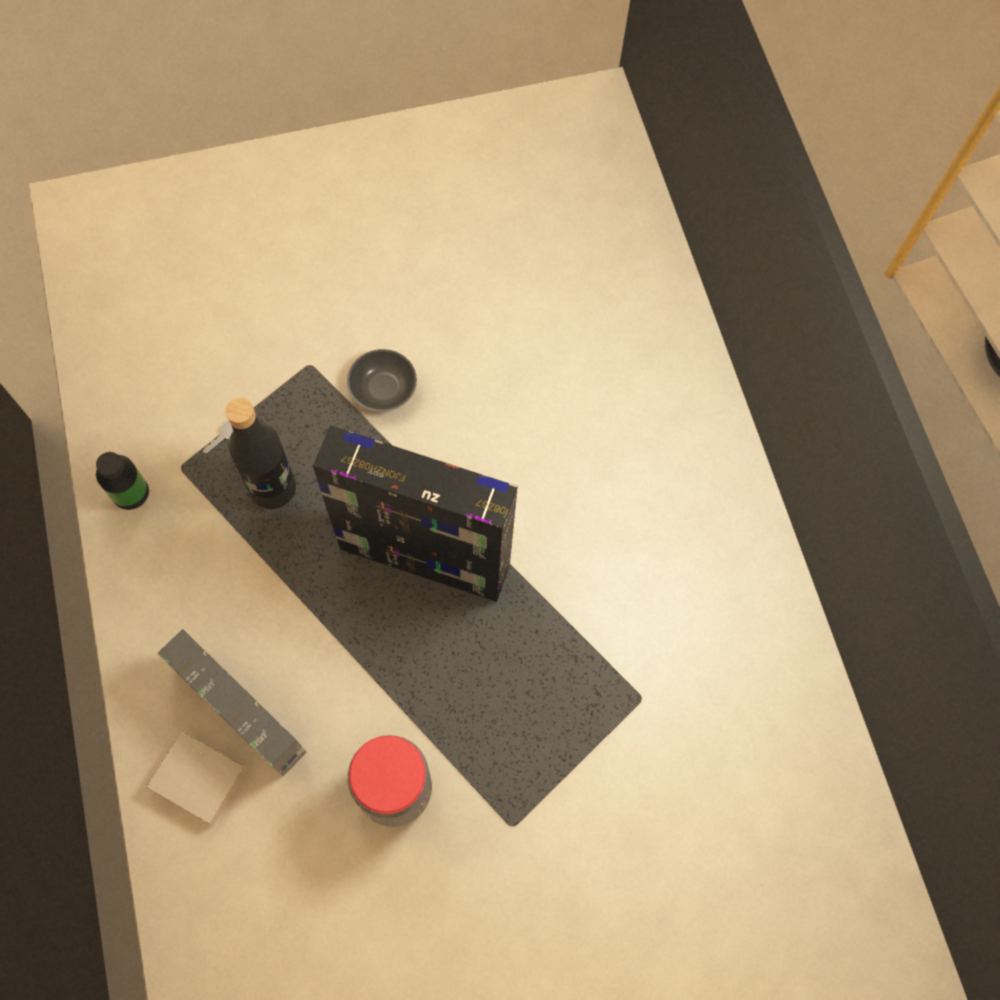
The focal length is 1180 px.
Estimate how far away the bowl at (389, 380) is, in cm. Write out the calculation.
True span: about 9.0 cm
Opposite edges: (347, 380), (416, 380)
Span in the image = 416 - 347 = 69 px
Depth = focal length * true span / span in the image = 1180 * 9.0 / 69 = 153.9 cm
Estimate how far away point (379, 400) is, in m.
1.547
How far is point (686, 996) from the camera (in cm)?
130.1
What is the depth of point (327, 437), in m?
1.231
